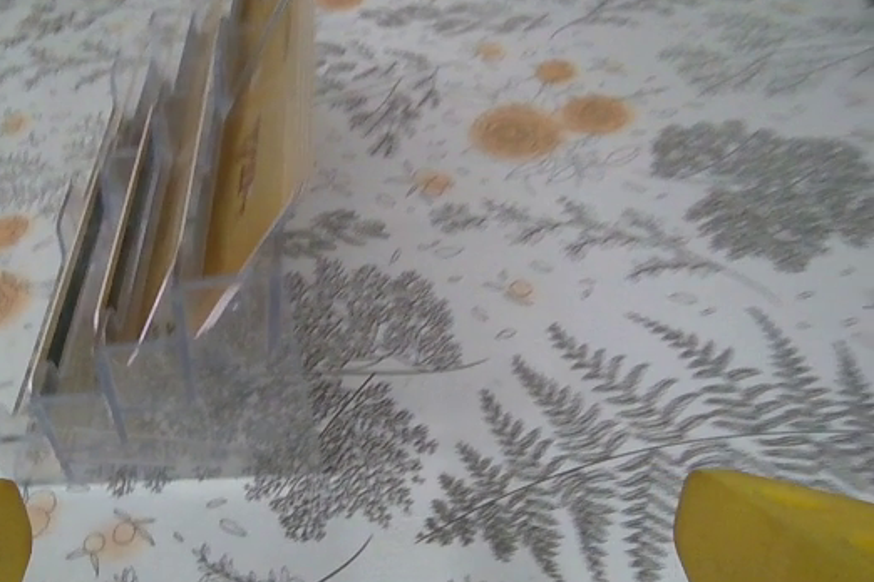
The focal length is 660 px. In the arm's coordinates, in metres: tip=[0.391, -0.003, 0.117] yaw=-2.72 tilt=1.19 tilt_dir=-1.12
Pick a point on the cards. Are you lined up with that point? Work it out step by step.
Cards: at (257, 141)
Going straight down, the gripper lands: below the image
Gap right in the image ≈ -0.022 m
Gap up in the image ≈ 0.092 m
Image right, in the arm's axes = (cos(yaw), sin(yaw)) = (cos(-2.72), sin(-2.72)) = (-0.912, -0.409)
Image up, in the arm's axes = (-sin(yaw), cos(yaw)) = (0.409, -0.912)
Move = gap right · image right + gap up · image up = -0.022 · (-0.912, -0.409) + 0.092 · (0.409, -0.912) = (0.058, -0.075) m
Goal = tip + move = (0.391, -0.003) + (0.058, -0.075) = (0.449, -0.078) m
Length of the move = √(0.058² + (-0.075)²) = 0.095 m
Lined up (within 0.02 m)? 0.095 ≥ 0.02, so no
